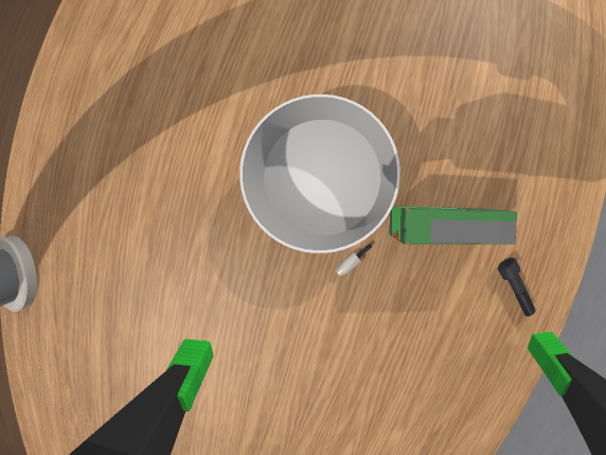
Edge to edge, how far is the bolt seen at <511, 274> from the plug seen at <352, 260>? Approximately 112 millimetres.
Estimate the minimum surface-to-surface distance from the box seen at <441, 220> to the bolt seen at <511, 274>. Approximately 32 millimetres.
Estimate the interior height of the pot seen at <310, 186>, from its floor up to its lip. Approximately 44 millimetres.
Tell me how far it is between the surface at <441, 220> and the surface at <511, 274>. Approximately 102 millimetres.
